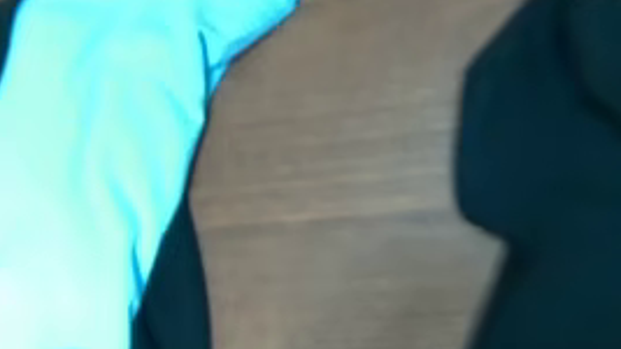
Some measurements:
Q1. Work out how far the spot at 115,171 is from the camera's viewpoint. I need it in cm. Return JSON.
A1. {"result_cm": 42.6}

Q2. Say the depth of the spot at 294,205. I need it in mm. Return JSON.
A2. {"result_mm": 418}

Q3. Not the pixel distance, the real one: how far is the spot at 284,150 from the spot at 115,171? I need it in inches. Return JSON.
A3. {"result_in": 3.5}

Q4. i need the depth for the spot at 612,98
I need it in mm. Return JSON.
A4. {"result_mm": 357}

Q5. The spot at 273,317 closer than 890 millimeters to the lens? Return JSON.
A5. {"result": true}

